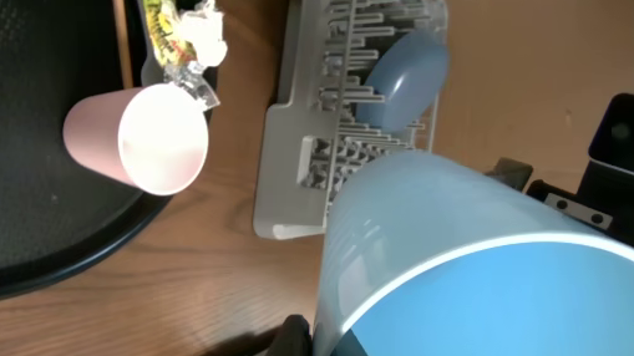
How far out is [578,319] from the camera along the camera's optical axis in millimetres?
103

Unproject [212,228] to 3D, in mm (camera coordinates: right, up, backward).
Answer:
(-119, -58, -460)

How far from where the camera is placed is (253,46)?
1.580 feet

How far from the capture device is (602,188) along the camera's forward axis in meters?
0.239

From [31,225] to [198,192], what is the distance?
0.169 m

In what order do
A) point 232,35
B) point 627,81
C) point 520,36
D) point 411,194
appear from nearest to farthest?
1. point 411,194
2. point 232,35
3. point 627,81
4. point 520,36

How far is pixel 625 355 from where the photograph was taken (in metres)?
0.092

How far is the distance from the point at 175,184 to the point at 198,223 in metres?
0.159

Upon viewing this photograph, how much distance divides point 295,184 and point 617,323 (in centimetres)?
41.8

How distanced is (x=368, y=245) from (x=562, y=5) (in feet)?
3.243

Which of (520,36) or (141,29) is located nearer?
(141,29)

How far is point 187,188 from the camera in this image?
0.420 metres

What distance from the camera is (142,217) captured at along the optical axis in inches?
13.88

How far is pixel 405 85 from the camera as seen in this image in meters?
0.648

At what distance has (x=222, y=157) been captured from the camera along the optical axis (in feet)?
1.509

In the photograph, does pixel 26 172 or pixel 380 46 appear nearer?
pixel 26 172

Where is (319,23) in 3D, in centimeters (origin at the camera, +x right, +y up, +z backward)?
(0.3, 19.0, -50.3)

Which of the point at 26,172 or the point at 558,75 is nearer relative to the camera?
the point at 26,172

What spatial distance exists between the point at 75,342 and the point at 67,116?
0.613 ft

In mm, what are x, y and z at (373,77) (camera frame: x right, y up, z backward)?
(87, 155, -634)

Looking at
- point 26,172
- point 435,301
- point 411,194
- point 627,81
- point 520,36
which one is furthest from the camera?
point 520,36

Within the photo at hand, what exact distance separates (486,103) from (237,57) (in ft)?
2.101

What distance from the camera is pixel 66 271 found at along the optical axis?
0.978 ft
